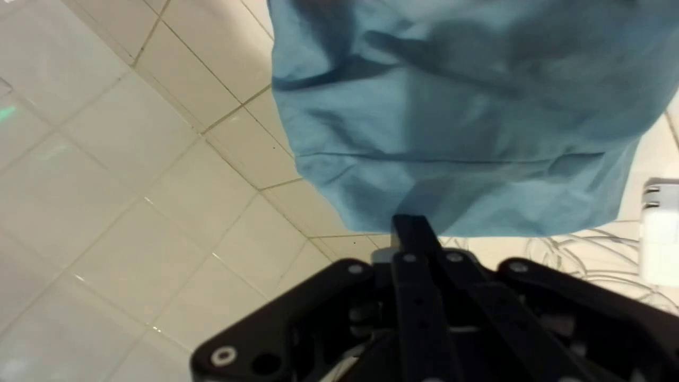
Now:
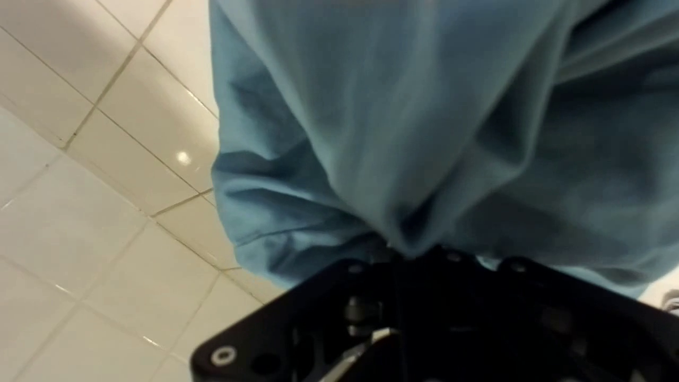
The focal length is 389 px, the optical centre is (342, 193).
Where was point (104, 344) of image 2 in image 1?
[158, 235]
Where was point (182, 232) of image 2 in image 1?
[226, 149]
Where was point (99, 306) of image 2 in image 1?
[156, 203]
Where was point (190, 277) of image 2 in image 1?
[232, 192]
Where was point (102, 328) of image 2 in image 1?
[157, 221]
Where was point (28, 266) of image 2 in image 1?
[102, 160]
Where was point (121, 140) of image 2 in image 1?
[179, 52]
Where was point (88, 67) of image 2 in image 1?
out of view
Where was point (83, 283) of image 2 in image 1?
[143, 182]
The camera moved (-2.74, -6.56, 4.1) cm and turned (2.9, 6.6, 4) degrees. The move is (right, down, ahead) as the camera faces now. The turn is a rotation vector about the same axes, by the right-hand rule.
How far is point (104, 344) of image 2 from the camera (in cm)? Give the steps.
Same point in image 1: (158, 235)
Lens distortion: small
Corrected for the turn = (158, 235) rotated by (-2.9, -6.6, -4) degrees = (102, 274)
Parallax in y = 274 - 344 = -70 px
Pixels from centre = 274 - 193 = 81 px
Depth = (focal length · move down - pixels from centre · move ahead) / parallax = (389 · (-6.56) - 81 · 4.1) / (-70) = (-2551.84 - 332.1) / (-70) = -2883.94 / (-70) = 41.2 cm
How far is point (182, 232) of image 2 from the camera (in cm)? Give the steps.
Same point in image 1: (226, 149)
Lens distortion: small
Corrected for the turn = (226, 149) rotated by (-2.9, -6.6, -4) degrees = (174, 177)
Parallax in y = 177 - 232 = -55 px
Pixels from centre = 177 - 193 = -16 px
Depth = (focal length · move down - pixels from centre · move ahead) / parallax = (389 · (-6.56) - (-16) · 4.1) / (-55) = (-2551.84 - (-65.6)) / (-55) = -2486.24 / (-55) = 45.2 cm
